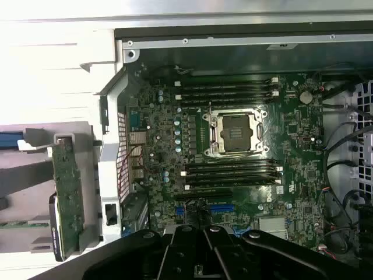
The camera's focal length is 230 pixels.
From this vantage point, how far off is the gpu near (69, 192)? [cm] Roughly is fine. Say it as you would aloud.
thirty-two centimetres
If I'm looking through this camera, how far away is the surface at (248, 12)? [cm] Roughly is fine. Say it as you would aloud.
thirty-seven centimetres
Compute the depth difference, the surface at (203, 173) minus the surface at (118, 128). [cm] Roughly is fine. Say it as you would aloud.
fourteen centimetres
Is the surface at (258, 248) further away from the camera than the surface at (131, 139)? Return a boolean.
false
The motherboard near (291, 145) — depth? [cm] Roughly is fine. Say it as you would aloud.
thirty-six centimetres
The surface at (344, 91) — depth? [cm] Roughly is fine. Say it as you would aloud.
thirty-eight centimetres
